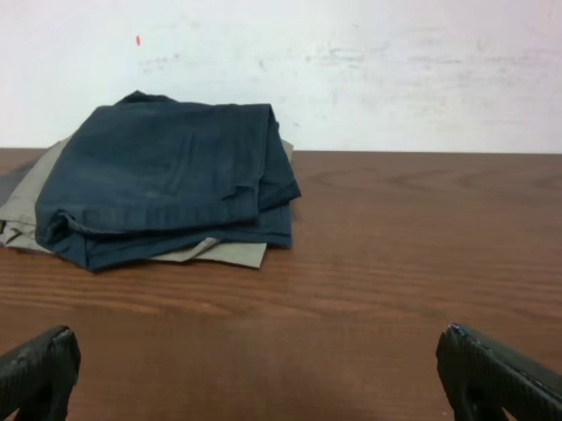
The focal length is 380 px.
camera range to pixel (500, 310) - 331 mm
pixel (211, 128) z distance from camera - 467 mm
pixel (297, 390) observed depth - 261 mm
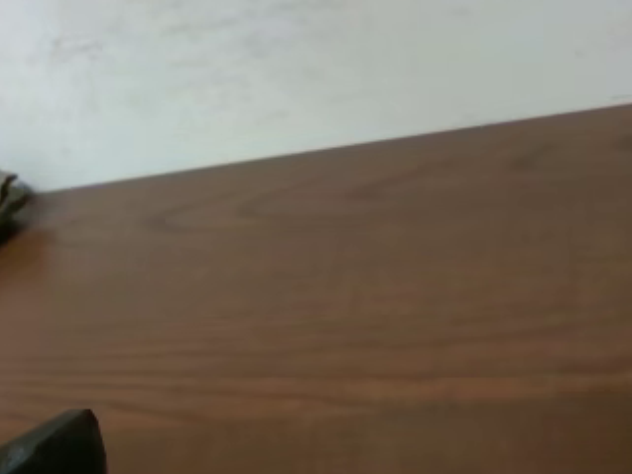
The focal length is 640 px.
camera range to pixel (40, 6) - 624 mm
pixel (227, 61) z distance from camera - 610 mm
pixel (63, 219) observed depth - 663 mm
